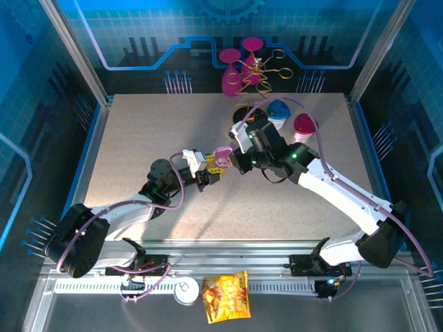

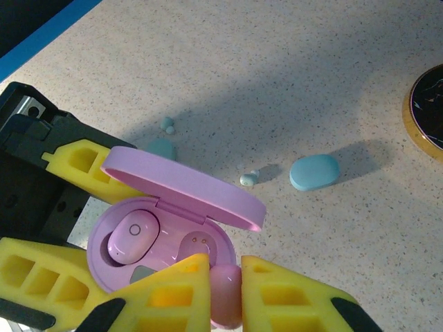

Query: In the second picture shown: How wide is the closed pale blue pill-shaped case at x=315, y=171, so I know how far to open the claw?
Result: approx. 4.2 cm
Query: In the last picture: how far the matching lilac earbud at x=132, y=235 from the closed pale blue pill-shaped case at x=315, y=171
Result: approx. 27.3 cm
